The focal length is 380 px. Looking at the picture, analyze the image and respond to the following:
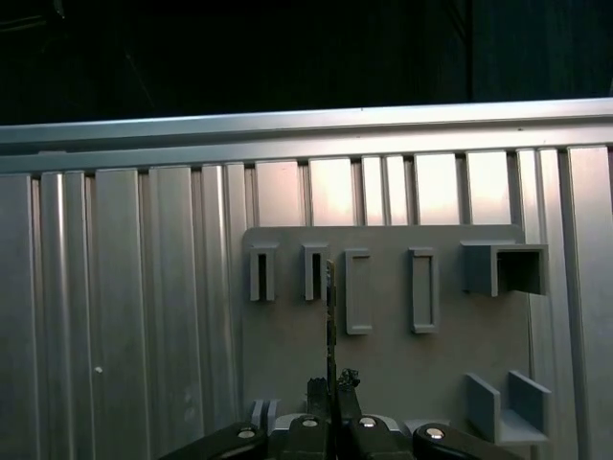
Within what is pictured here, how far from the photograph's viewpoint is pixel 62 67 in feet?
3.573

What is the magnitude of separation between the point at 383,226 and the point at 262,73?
969mm

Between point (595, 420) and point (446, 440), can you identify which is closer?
point (446, 440)

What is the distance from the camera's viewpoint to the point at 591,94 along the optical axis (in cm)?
112.3

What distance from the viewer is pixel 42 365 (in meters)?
0.272

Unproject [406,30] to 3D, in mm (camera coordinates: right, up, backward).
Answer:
(302, 610, -1120)

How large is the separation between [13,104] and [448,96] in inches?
49.64

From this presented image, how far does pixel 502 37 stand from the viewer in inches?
44.25

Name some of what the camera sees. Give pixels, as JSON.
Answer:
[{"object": "ram", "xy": [330, 310]}]

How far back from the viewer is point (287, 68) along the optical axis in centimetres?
110.6

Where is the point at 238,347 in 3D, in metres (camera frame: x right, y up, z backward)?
(-0.048, -0.082, -0.276)

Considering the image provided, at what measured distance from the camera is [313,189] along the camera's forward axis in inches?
11.06

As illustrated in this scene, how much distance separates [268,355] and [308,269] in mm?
72

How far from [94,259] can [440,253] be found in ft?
0.828

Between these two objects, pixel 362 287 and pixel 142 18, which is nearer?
pixel 362 287

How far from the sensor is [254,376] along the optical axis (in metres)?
0.271

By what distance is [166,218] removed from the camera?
278mm

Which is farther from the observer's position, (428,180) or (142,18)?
(142,18)
